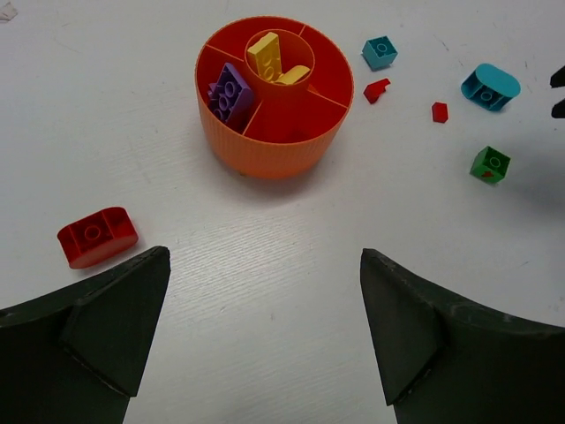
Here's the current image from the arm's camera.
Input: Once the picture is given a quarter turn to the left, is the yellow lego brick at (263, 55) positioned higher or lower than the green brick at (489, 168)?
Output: lower
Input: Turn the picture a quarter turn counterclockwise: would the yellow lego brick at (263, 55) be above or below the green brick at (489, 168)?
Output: below
